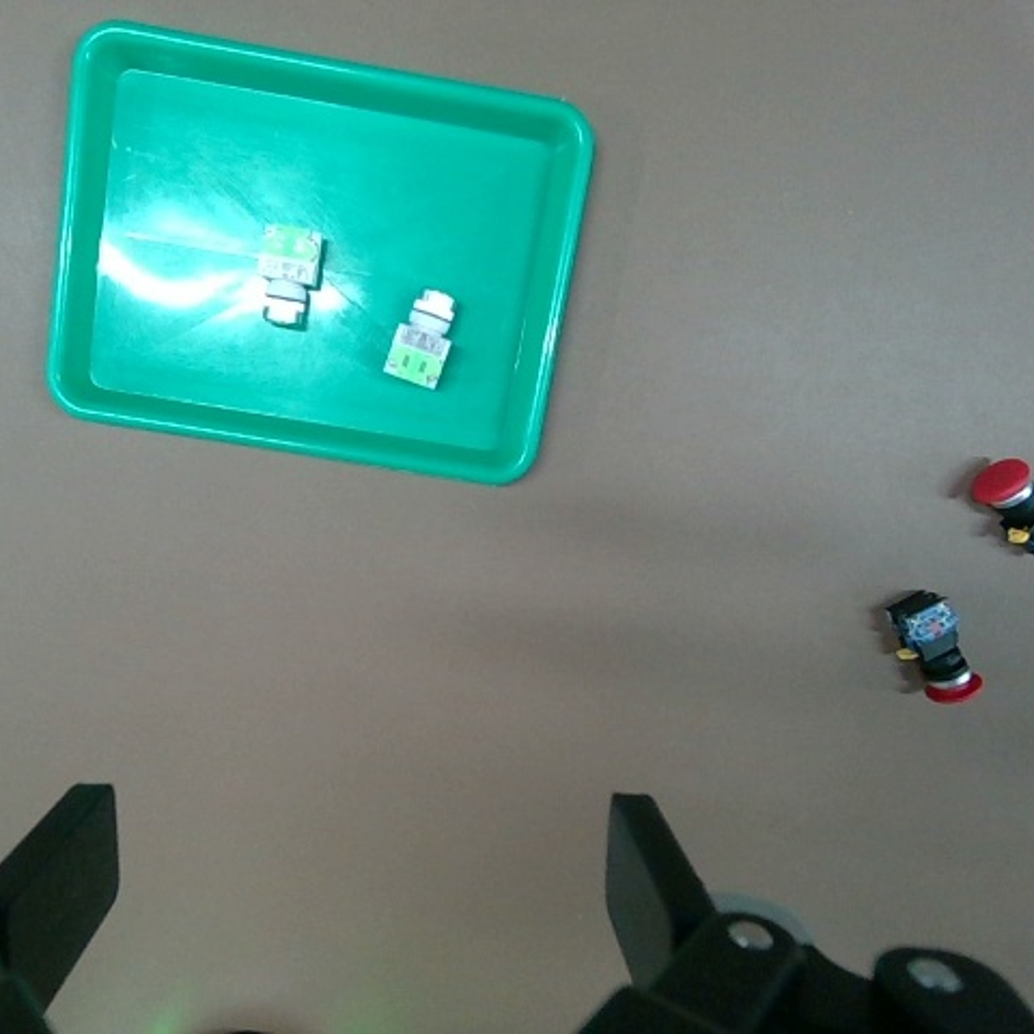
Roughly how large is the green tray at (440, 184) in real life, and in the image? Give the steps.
Real size ~ 33.3 cm
Edges: (63, 213), (562, 301)
Size in pixels = sqrt((562 - 63)**2 + (301 - 213)**2) = 507 px
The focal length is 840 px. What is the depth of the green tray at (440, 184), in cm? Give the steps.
Depth = focal length * real size / size in pixels = 840 * 33.3 / 507 = 55.2 cm
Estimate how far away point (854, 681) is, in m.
0.64
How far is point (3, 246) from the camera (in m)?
0.56
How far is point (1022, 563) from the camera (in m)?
0.62
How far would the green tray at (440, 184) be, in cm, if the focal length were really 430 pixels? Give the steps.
Depth = focal length * real size / size in pixels = 430 * 33.3 / 507 = 28.2 cm
